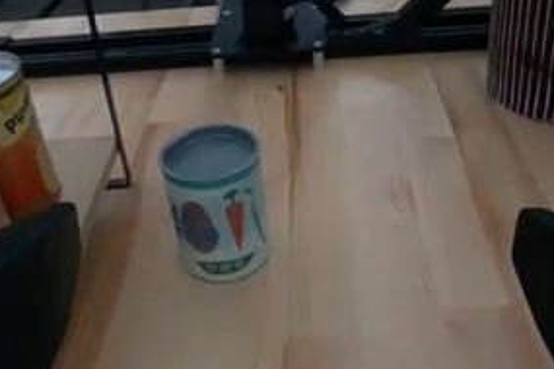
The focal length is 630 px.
I need the width of the blue-grey-topped can at x=208, y=156.
Answer:
Around 5.9 cm.
What would a ruler say the blue-grey-topped can at x=208, y=156 is, lengthwise?
Answer:
Around 10.2 cm.
